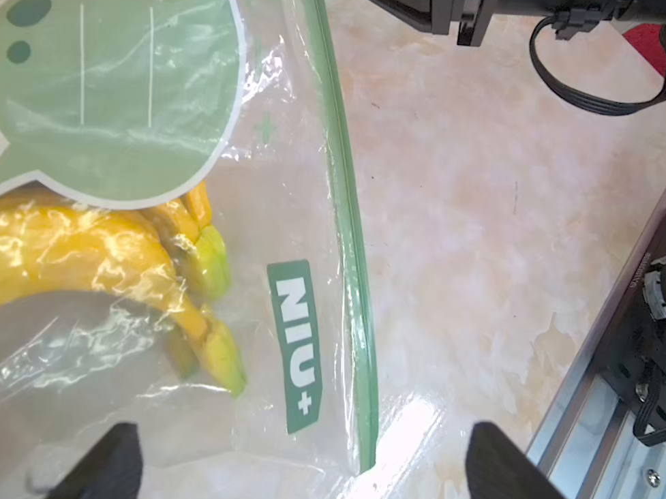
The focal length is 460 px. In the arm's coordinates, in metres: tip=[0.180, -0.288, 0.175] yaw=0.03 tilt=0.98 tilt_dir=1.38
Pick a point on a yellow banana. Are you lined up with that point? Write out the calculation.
Yellow banana: pixel (27, 247)
Spot straight below the gripper: (210, 438)
Error right in the image: about -0.078 m
Error up in the image: about 0.055 m
Image right, in the arm's axes = (cos(yaw), sin(yaw)) = (cos(0.03), sin(0.03)) = (1.000, 0.030)
Image up, in the arm's axes = (-sin(yaw), cos(yaw)) = (-0.030, 1.000)
Move = error right * image right + error up * image up = -0.078 * (1.000, 0.030) + 0.055 * (-0.030, 1.000) = (-0.080, 0.053) m
Goal = tip + move = (0.180, -0.288) + (-0.080, 0.053) = (0.100, -0.235) m
Distance to move = sqrt((-0.080)^2 + 0.053^2) = 0.096 m
Lined up (within 0.02 m)? 0.096 >= 0.02, so no
